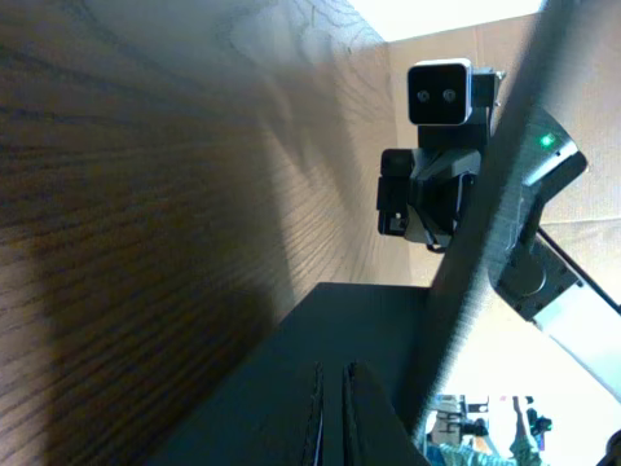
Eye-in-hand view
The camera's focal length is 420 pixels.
Query: what's the real distance point (327, 139) to point (307, 236)
Result: 0.129 metres
Query: what's the real distance point (193, 337) to point (232, 135)
Result: 0.119 metres
Query: what's the real distance point (490, 96) to point (4, 31)
Result: 0.273 metres
Query: what depth is point (307, 236) at
Result: 0.356 metres
Query: What depth does the camera see point (490, 96) at?
Result: 0.289 metres
Query: is point (327, 139) nearer to camera compared to point (4, 31)
True or false?
Result: false
Query: In this picture, how far from the camera is point (232, 135)?
Result: 0.253 metres
